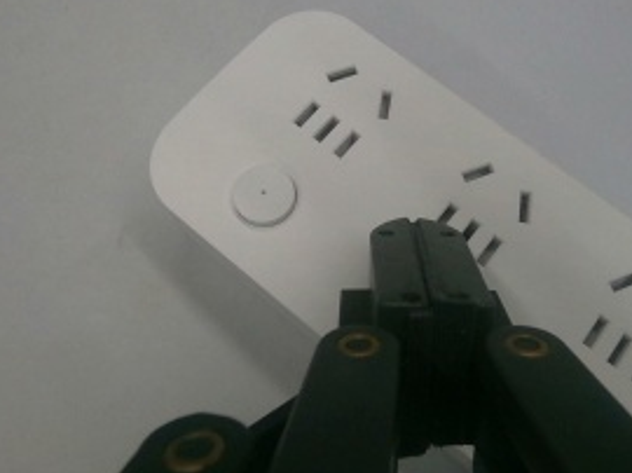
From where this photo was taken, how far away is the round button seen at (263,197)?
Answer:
About 0.117 metres from the camera.
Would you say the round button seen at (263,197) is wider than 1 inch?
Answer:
no
